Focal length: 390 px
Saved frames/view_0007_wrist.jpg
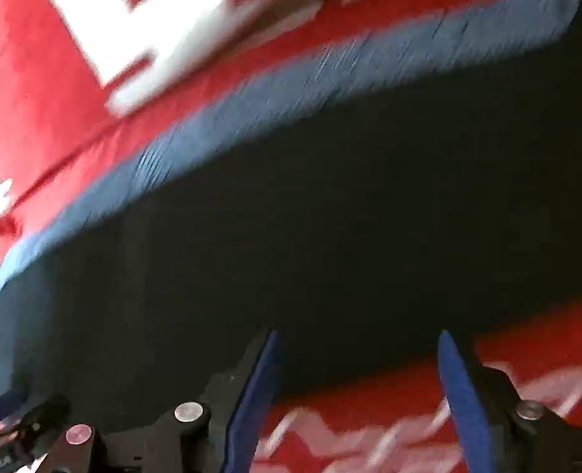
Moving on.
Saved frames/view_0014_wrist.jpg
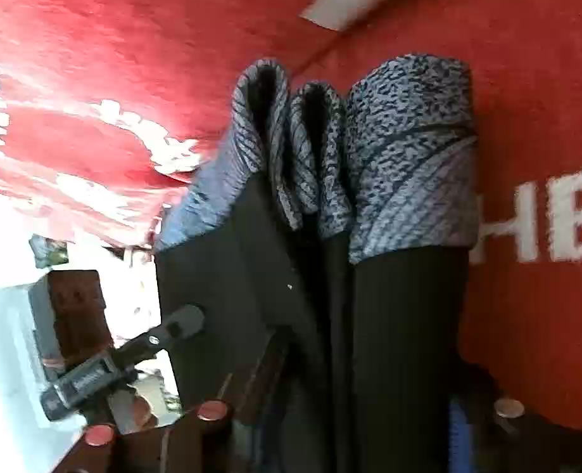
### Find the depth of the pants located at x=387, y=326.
0.092 m.

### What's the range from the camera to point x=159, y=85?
0.264 m.

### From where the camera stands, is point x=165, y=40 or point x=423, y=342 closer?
Point x=423, y=342.

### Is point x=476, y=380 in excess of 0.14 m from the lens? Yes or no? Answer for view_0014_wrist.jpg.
No.

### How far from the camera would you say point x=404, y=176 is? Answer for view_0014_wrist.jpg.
0.092 m.

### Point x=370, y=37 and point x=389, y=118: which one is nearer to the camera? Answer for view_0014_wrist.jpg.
Point x=389, y=118.

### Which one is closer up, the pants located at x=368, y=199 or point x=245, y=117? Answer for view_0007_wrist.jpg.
The pants located at x=368, y=199.

